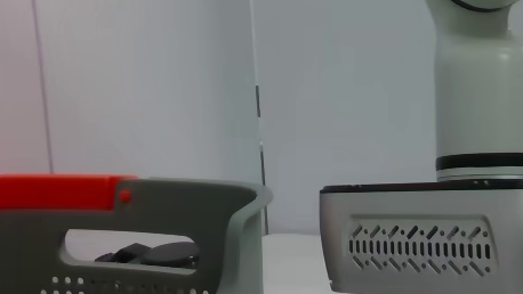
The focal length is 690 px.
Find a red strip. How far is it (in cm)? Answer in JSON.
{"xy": [3, 192], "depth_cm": 49.9}
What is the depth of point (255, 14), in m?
0.940
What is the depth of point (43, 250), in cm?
49.8
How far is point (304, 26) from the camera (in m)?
0.924
